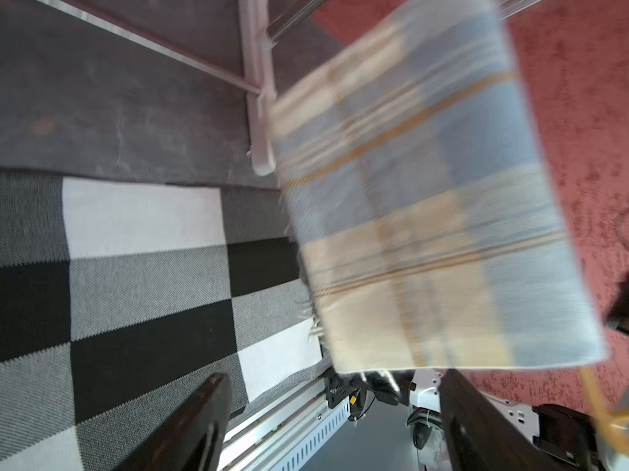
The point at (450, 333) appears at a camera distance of 7 in.
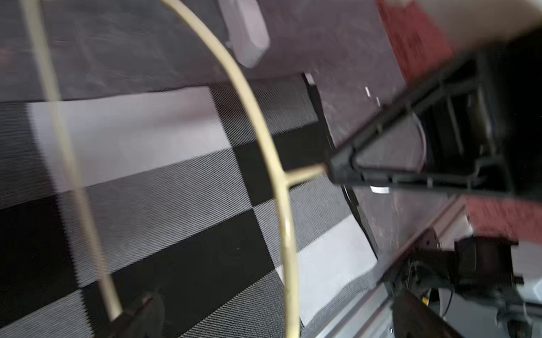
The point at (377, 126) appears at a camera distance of 5 in.
